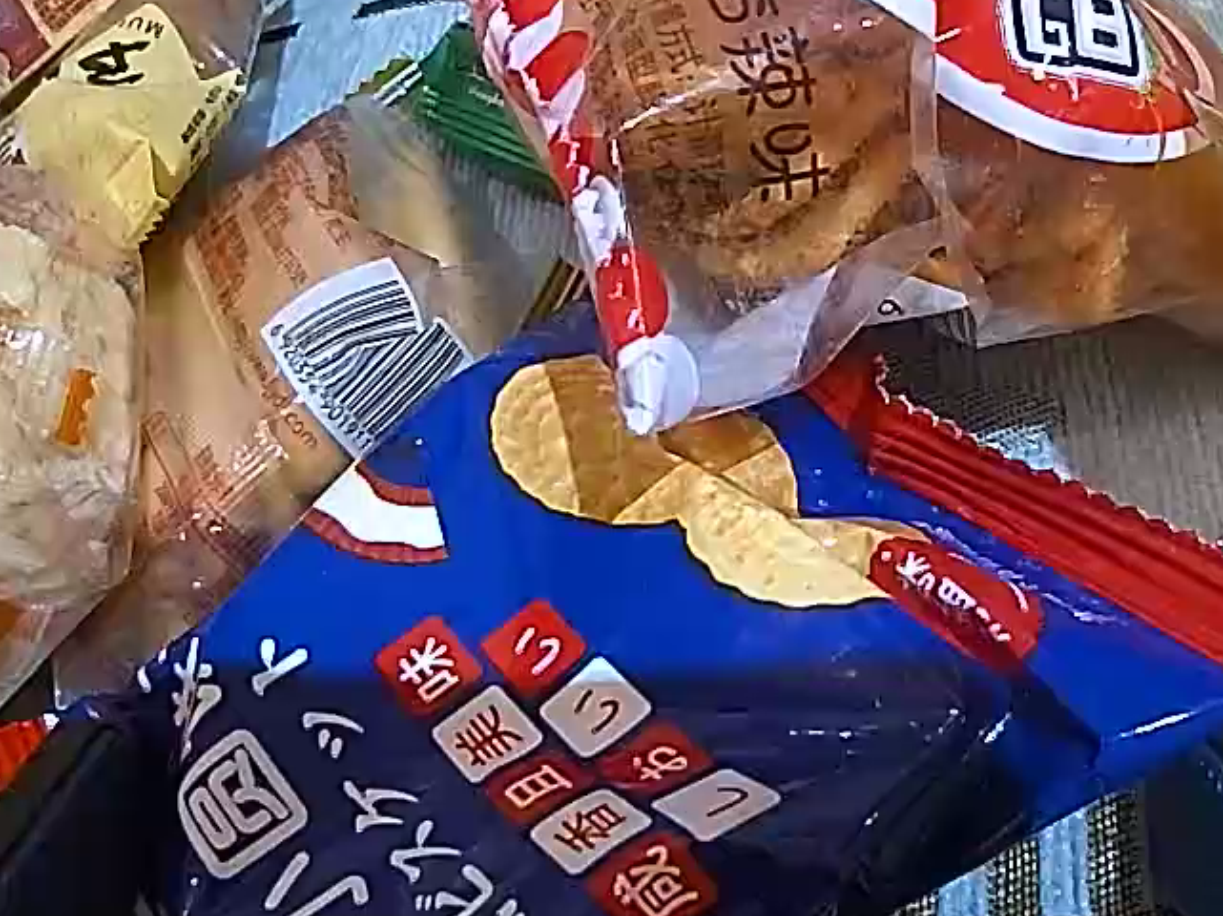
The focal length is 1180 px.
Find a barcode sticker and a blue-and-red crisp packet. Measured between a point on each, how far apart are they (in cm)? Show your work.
Barcode sticker: pixel (355, 344), depth ≈ 13.0 cm
Blue-and-red crisp packet: pixel (588, 741), depth ≈ 8.7 cm
Offset in the image plane ≈ 4.2 cm
Depth offset = 13.0 - 8.7 = 4.3 cm
Total distance = √(offset in the image plane² + depth offset²) = √(4.2² + 4.3²) = 6.0 cm
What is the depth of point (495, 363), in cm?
11.8
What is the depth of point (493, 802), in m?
0.084
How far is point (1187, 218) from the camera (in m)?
0.113
